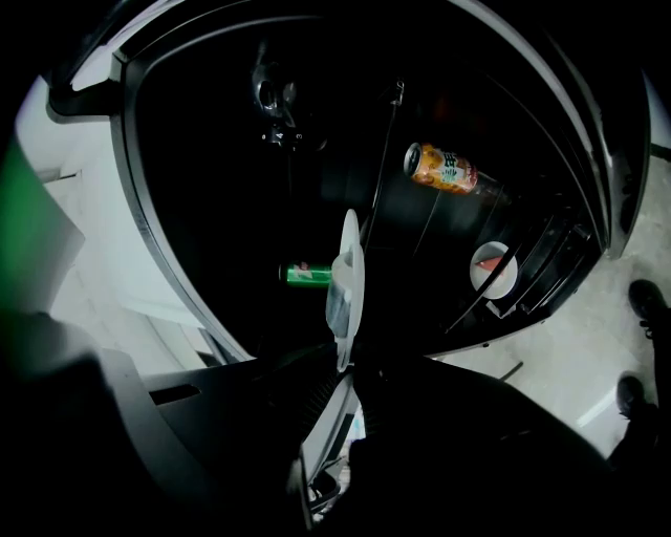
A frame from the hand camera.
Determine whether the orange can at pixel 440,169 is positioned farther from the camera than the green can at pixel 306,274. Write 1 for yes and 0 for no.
0
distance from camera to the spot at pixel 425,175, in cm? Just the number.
19.4
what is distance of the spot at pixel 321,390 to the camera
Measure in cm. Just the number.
8.8
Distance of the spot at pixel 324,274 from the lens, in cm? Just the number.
28.3
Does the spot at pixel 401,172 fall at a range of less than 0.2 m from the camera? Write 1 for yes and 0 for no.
0
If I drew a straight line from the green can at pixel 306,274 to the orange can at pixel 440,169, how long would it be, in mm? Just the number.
270
